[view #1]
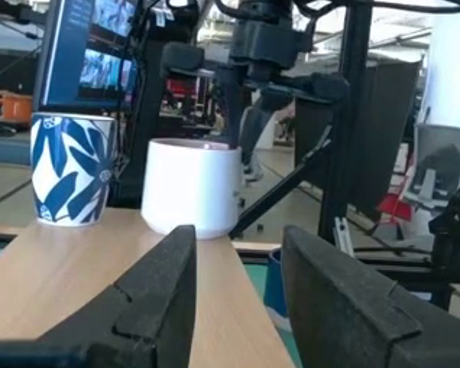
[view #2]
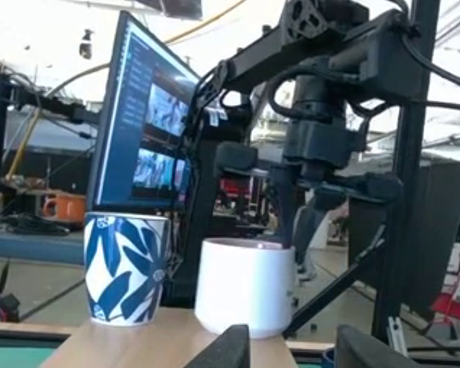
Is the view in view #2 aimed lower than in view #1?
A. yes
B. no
B
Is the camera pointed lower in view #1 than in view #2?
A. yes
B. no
A
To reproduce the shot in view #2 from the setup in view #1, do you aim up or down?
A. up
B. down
A
